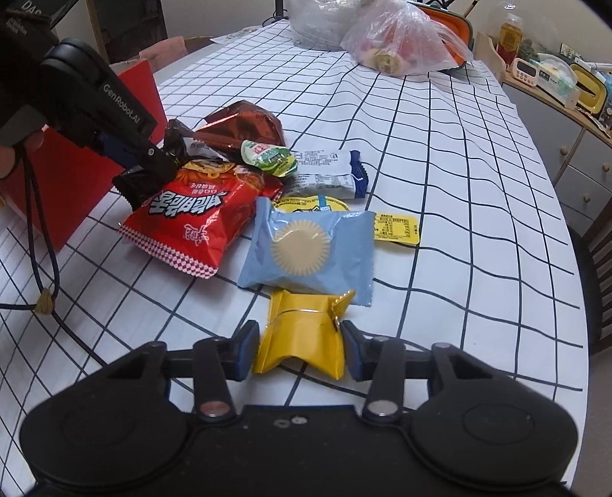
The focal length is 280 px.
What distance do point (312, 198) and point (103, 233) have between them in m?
0.195

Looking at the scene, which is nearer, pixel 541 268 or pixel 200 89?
pixel 541 268

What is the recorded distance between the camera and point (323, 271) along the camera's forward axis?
0.173m

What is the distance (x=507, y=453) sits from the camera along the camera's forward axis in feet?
0.111

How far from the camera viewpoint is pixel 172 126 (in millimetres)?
230

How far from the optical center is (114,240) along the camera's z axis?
216 mm

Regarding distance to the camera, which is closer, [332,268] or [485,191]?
[332,268]

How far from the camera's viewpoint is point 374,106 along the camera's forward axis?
0.332 m

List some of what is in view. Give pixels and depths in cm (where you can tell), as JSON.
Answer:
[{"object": "yellow foil packet", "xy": [302, 337], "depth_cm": 12.8}, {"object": "green lidded cup", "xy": [268, 157], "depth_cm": 20.5}, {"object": "cabinet", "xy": [554, 126]}, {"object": "light blue packet", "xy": [306, 249], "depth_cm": 17.3}]

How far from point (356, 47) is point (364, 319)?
52.2 centimetres

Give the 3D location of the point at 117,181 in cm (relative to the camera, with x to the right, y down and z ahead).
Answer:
(-14.6, -6.2, 18.8)

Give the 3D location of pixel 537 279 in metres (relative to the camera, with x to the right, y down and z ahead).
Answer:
(0.201, 0.017, 0.179)

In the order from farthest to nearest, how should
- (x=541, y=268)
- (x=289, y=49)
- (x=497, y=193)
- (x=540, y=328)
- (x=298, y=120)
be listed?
1. (x=289, y=49)
2. (x=298, y=120)
3. (x=497, y=193)
4. (x=541, y=268)
5. (x=540, y=328)

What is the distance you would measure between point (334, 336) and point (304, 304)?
0.022m

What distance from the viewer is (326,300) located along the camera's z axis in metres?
0.144

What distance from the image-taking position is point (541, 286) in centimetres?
17.5

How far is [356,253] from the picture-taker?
17.8 centimetres

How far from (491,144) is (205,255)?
0.366 metres
